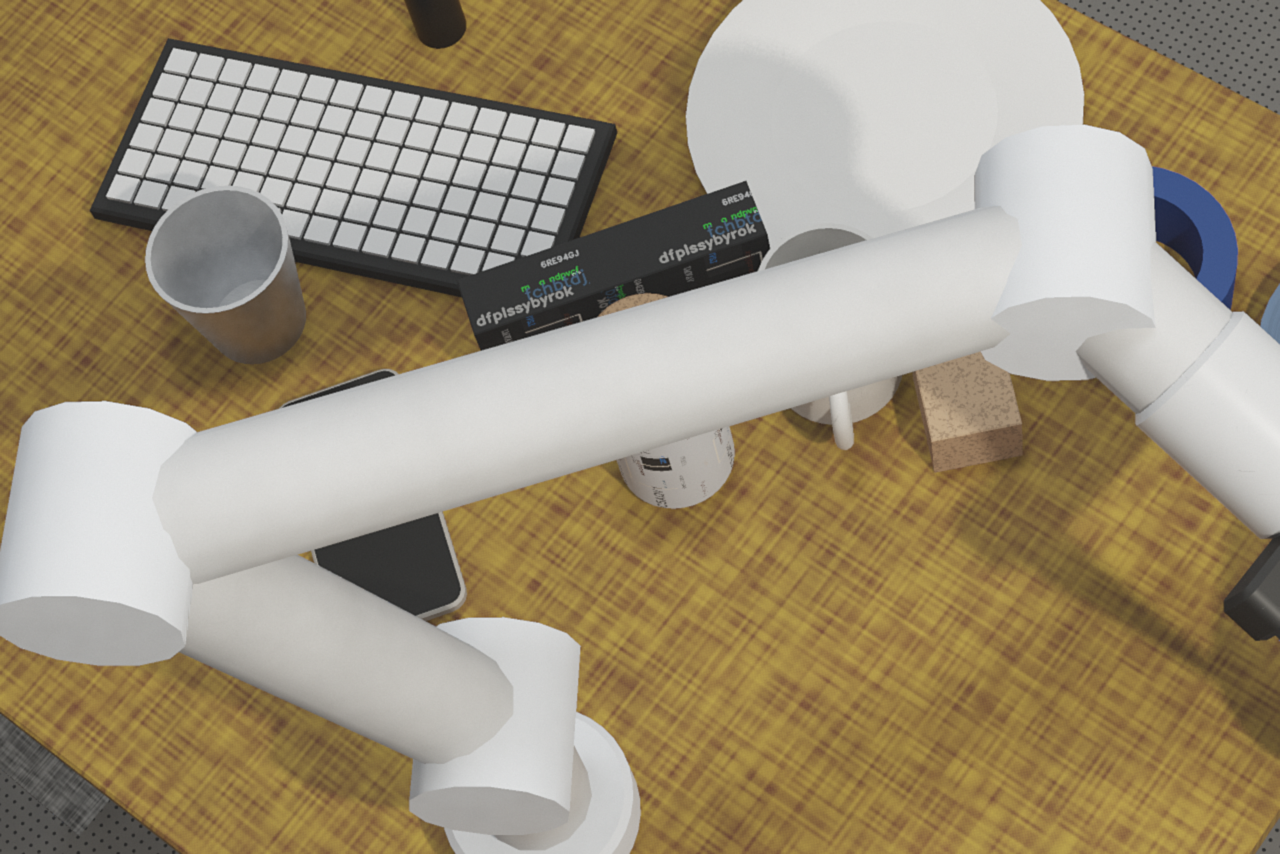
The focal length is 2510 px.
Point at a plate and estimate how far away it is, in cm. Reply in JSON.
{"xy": [872, 104], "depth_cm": 150.4}
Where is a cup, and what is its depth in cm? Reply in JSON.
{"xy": [227, 267], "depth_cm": 149.5}
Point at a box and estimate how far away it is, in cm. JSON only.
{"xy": [968, 412], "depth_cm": 136.4}
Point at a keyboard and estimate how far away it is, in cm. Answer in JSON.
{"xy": [358, 164], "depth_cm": 152.4}
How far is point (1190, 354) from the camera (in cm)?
106.0
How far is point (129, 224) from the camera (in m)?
1.541
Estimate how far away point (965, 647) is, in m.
1.349
